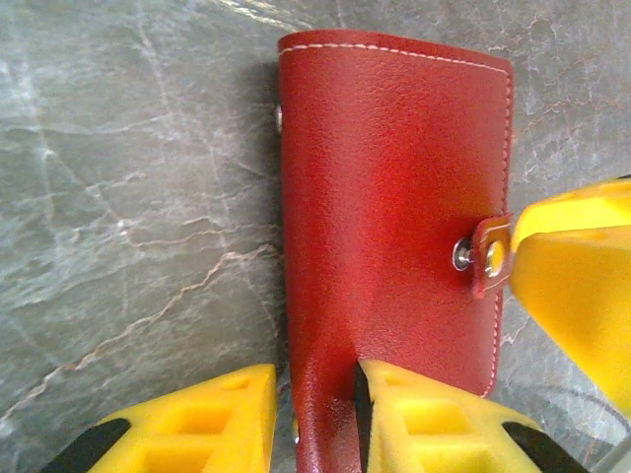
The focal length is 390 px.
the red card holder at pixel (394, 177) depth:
8.8 cm
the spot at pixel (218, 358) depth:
8.8 cm
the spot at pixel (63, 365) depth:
7.0 cm
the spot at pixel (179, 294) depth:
8.1 cm
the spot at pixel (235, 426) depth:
6.4 cm
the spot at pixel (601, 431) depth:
25.0 cm
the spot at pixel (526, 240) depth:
9.1 cm
